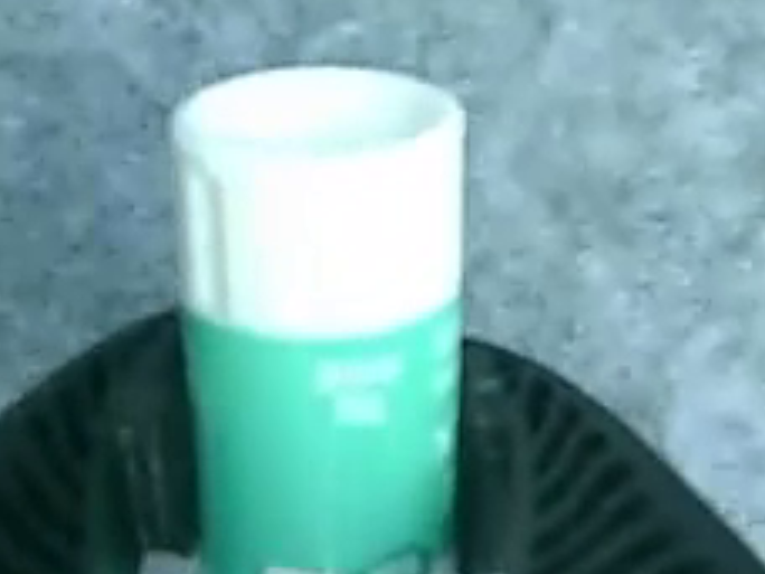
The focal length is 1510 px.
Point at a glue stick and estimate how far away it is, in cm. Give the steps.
Location: (320, 253)
Endpoints: (202, 478), (451, 478)
Apparent span = 451 - 202 = 249 px
Actual span ~ 1.9 cm
Distance from the camera = focal length * actual span / apparent span = 1510 * 1.9 / 249 = 11.5 cm
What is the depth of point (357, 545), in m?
0.12
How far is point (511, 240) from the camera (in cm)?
16.6
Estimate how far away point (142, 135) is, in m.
0.16
